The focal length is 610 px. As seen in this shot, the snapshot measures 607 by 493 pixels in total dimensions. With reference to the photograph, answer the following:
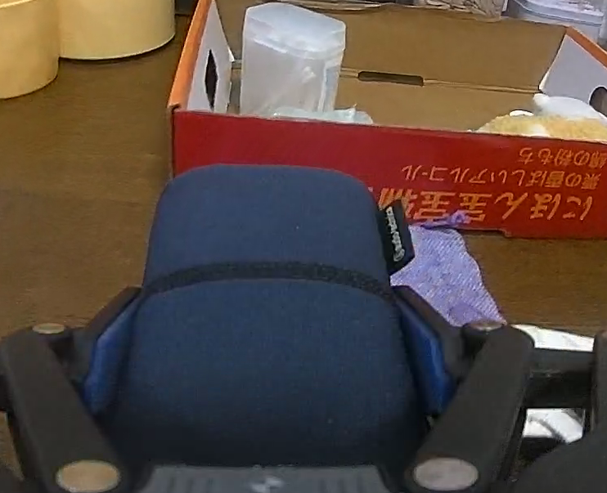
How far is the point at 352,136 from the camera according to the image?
293 mm

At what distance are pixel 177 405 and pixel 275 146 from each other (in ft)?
0.67

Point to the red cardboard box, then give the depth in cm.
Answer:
(438,168), 30.9 cm

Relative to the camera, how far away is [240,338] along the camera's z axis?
11.0 cm

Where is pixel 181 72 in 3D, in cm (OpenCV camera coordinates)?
(-6.6, -9.3, 31.3)

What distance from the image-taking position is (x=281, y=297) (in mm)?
116

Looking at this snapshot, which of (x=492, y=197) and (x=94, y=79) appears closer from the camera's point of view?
(x=492, y=197)

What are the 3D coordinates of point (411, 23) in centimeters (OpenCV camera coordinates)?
(9.3, -18.5, 48.3)

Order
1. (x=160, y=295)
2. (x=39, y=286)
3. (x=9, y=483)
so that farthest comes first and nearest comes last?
(x=39, y=286), (x=160, y=295), (x=9, y=483)

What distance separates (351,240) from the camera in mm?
133

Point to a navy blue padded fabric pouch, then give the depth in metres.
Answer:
[266, 298], 0.116 metres

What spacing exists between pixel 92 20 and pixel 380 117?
25.1cm

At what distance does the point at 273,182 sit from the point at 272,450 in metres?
0.07

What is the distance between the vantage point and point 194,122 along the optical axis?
0.28 m

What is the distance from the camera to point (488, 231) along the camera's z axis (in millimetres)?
350

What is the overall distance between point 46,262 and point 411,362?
0.755ft

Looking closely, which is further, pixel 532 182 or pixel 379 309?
pixel 532 182

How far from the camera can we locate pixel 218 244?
0.13 metres

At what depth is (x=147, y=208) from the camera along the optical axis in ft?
1.10
